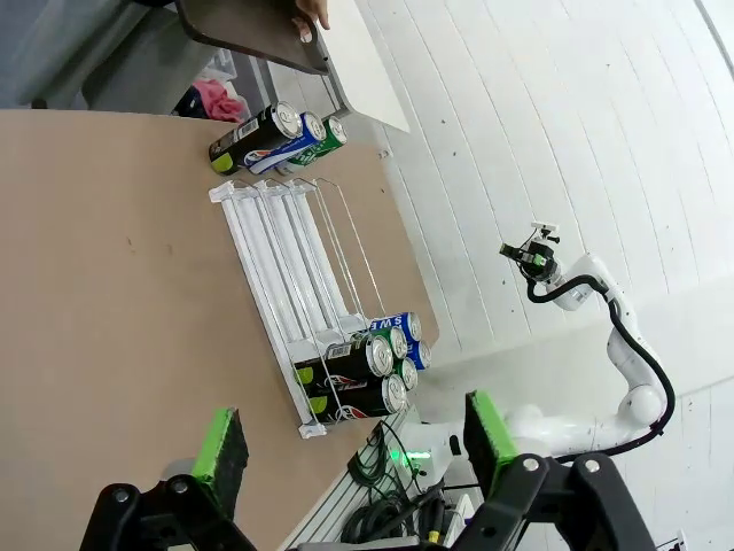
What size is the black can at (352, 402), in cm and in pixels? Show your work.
True span ≈ 13.4 cm
Endpoints: (313, 410), (405, 392)
Span in pixels = √((405 - 313)² + (410 - 392)²) = 94 px
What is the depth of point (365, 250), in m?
0.92
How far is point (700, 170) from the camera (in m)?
1.55
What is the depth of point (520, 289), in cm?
206.6
